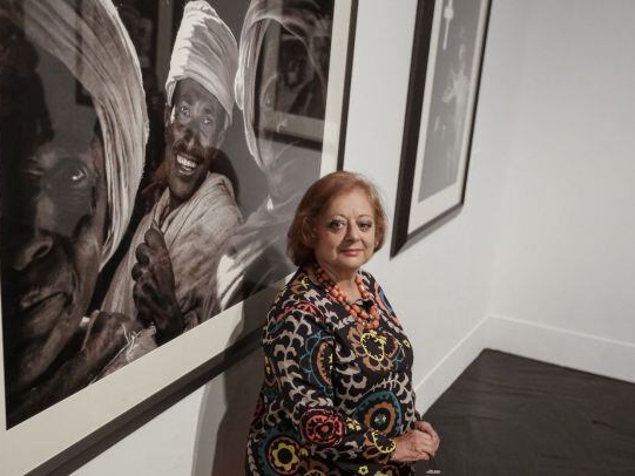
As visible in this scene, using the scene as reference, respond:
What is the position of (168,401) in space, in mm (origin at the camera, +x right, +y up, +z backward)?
(-312, -343, -1491)

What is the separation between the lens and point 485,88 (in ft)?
11.0

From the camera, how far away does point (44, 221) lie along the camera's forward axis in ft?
3.51

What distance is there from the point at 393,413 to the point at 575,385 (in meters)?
2.61

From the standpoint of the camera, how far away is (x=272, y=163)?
1.72 meters

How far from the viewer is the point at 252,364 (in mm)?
1876

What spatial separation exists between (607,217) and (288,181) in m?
2.71

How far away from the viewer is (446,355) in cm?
368

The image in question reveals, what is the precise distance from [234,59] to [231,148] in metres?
0.19

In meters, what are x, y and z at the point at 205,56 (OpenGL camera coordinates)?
(-0.22, 0.35, -1.39)

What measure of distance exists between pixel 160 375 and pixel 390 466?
0.65 metres

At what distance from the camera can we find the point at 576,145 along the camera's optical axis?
3.92m

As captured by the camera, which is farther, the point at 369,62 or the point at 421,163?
the point at 421,163

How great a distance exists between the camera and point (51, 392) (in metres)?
1.17

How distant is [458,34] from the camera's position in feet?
8.90

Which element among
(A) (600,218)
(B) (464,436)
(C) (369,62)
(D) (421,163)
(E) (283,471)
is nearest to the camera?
(E) (283,471)

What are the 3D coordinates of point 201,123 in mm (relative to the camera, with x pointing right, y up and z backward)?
(-231, 227, -1418)

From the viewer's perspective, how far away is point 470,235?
11.9ft

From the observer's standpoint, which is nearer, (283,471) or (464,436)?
(283,471)

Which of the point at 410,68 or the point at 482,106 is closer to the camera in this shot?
the point at 410,68

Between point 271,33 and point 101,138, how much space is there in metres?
0.60

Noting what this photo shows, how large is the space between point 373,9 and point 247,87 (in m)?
0.71

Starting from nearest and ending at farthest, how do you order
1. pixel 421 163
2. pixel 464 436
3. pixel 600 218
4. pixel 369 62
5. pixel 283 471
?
pixel 283 471, pixel 369 62, pixel 421 163, pixel 464 436, pixel 600 218
